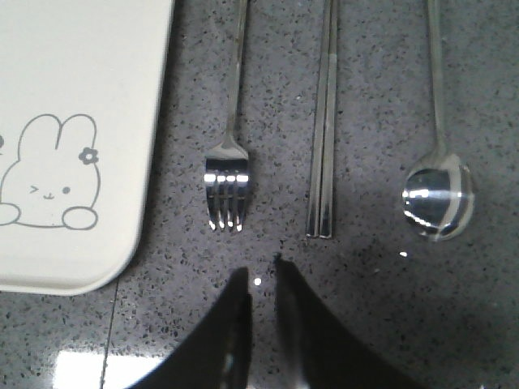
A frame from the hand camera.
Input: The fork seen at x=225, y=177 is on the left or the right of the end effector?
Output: left
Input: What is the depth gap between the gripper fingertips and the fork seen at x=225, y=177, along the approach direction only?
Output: 10.7 cm
